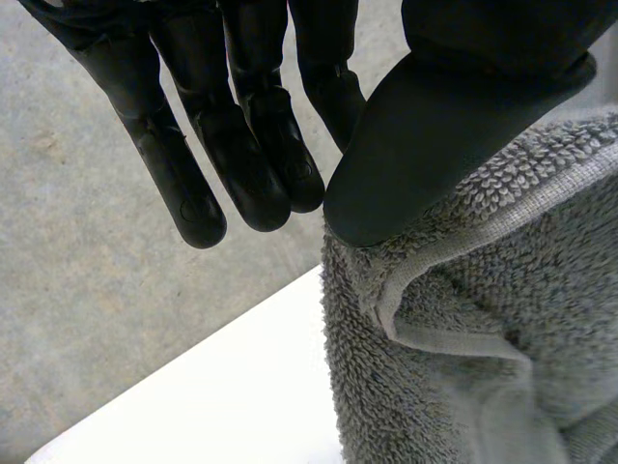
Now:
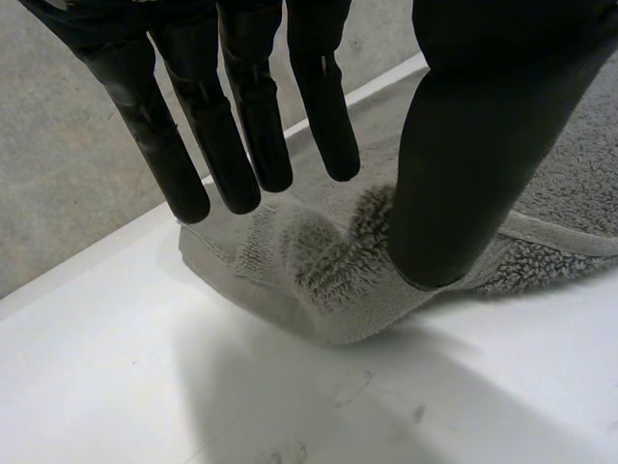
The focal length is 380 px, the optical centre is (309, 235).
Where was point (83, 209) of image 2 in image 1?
[112, 364]
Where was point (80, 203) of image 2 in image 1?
[110, 360]
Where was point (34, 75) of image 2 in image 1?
[79, 257]
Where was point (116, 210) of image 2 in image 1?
[141, 362]
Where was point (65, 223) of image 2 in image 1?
[95, 378]
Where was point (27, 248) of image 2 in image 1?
[61, 403]
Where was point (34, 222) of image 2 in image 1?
[69, 380]
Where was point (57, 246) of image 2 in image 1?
[87, 398]
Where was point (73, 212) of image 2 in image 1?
[104, 368]
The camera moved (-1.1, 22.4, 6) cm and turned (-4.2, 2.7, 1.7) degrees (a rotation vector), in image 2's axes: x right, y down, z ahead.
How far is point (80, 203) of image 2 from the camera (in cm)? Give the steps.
Match in image 1: (110, 360)
Lens distortion: small
Corrected for the turn = (110, 360) rotated by (4.2, -2.7, -1.7) degrees = (95, 339)
Shift in y = 339 - 203 = 136 px
Pixels from centre = 339 - 235 = 104 px
Depth = (focal length * move down - pixels from centre * move ahead) / shift = (380 * 22.4 - 104 * 6) / 136 = (8512 - 624) / 136 = 7888 / 136 = 58.0 cm
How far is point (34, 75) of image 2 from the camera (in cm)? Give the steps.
Match in image 1: (79, 257)
Lens distortion: small
Corrected for the turn = (79, 257) rotated by (4.2, -2.7, -1.7) degrees = (55, 237)
Shift in y = 237 - 75 = 162 px
Pixels from centre = 237 - 235 = 2 px
Depth = (focal length * move down - pixels from centre * move ahead) / shift = (380 * 22.4 - 2 * 6) / 162 = (8512 - 12) / 162 = 8500 / 162 = 52.5 cm
